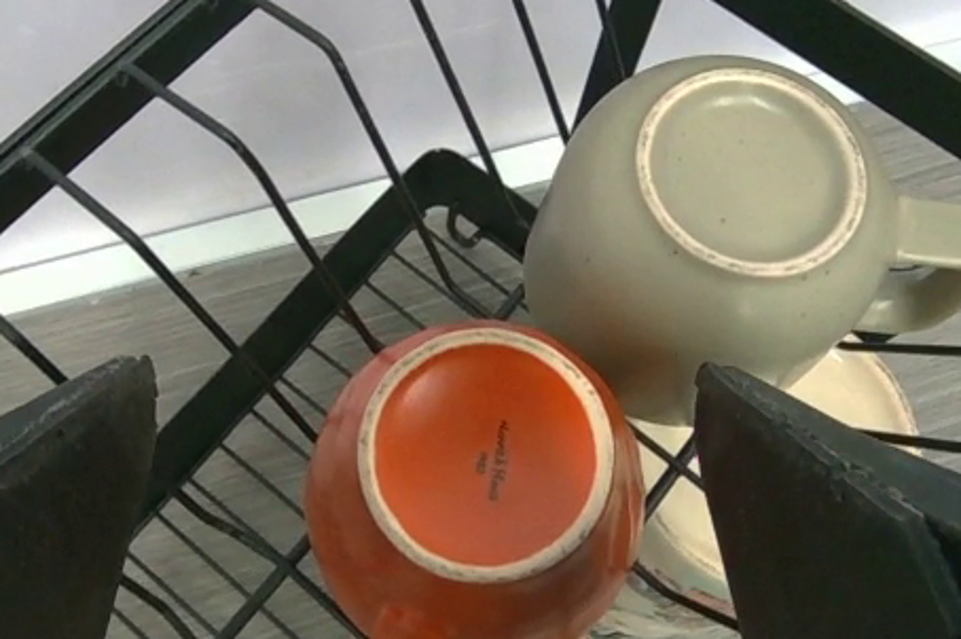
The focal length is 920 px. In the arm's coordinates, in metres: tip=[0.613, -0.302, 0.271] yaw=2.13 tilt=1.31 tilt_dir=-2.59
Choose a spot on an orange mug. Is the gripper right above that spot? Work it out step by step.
Orange mug: pixel (473, 475)
Where the gripper would land: (422, 384)
Error right in the image ≈ 0.008 m
Error up in the image ≈ -0.017 m
Image right, in the arm's axes = (cos(yaw), sin(yaw)) = (cos(2.13), sin(2.13)) = (-0.531, 0.848)
Image up, in the arm's axes = (-sin(yaw), cos(yaw)) = (-0.848, -0.531)
Move = error right × image right + error up × image up = 0.008 × (-0.531, 0.848) + (-0.017) × (-0.848, -0.531) = (0.010, 0.016) m
Target = tip + move = (0.613, -0.302) + (0.010, 0.016) = (0.623, -0.286) m
Length of the move = √(0.010² + 0.016²) = 0.019 m
Lined up (within 0.02 m)? 0.019 < 0.02, so yes
